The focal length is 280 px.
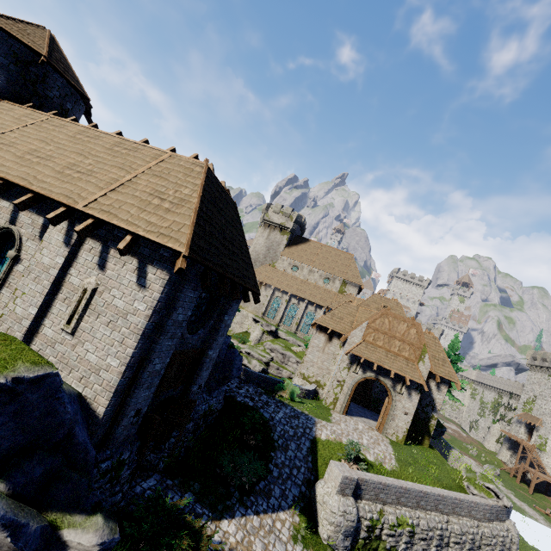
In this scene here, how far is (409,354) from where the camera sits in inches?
862

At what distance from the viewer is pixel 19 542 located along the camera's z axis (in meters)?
4.21

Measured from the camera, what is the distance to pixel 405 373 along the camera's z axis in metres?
21.0

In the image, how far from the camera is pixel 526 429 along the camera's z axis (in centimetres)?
5241

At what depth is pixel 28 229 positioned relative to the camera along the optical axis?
820cm

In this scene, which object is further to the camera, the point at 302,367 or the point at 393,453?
the point at 302,367

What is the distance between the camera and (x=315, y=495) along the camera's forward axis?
41.4ft

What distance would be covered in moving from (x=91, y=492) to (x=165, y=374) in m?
3.74

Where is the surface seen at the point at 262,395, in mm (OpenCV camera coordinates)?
(-885, 7963, 18266)

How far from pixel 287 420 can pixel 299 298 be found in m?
29.5

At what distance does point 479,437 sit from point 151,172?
301ft

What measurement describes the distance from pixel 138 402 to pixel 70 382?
171 centimetres

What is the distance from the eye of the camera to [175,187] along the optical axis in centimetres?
823

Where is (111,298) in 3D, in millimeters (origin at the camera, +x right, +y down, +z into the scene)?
(-4286, 596, 7199)

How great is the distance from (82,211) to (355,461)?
55.2 ft

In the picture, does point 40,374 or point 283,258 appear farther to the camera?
point 283,258

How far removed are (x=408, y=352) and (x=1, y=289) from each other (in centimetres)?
2388

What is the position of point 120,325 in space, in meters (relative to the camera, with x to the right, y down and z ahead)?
(-3.95, 1.26, 7.00)

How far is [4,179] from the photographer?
8.02m

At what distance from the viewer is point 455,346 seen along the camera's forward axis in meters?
33.1

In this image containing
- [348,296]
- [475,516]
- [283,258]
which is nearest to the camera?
[475,516]

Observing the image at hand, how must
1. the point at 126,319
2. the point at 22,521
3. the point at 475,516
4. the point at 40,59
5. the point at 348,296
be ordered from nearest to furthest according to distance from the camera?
the point at 22,521 → the point at 126,319 → the point at 40,59 → the point at 475,516 → the point at 348,296
